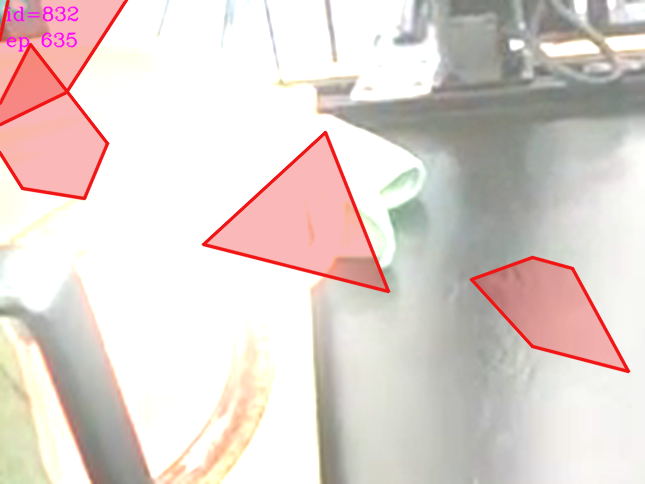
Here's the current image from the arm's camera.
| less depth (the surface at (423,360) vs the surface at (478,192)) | the surface at (423,360) |
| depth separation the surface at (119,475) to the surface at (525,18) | 60.4 cm |
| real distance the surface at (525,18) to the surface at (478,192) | 18.8 cm |
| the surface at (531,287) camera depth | 45.7 cm |
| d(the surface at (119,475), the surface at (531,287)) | 37.7 cm |
